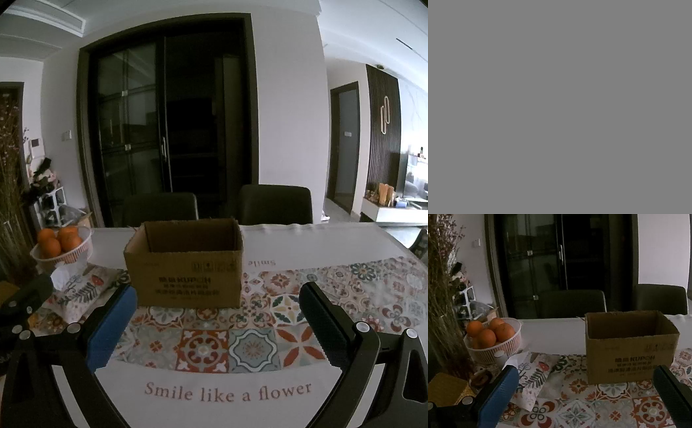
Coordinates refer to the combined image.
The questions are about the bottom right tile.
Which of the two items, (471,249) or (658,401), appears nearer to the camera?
(658,401)

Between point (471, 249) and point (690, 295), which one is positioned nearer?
point (471, 249)

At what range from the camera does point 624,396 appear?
358 millimetres

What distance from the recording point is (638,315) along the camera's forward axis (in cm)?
45.1

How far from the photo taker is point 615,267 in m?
1.628

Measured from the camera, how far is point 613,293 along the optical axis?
175.7 centimetres

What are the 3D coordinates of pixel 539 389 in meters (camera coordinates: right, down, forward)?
(-0.057, 0.177, 0.399)

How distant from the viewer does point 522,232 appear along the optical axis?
1.537 meters

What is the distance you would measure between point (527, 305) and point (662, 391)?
75.16 inches

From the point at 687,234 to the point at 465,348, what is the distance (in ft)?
6.383

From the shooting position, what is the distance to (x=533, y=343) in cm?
65.0

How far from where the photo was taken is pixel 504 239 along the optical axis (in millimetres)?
1594

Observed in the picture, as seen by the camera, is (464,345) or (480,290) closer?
(464,345)

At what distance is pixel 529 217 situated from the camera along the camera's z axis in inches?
57.05

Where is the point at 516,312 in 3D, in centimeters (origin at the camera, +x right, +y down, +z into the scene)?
(-54.3, -10.0, 198.6)

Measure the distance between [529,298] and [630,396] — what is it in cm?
167.5

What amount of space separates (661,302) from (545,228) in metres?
1.309
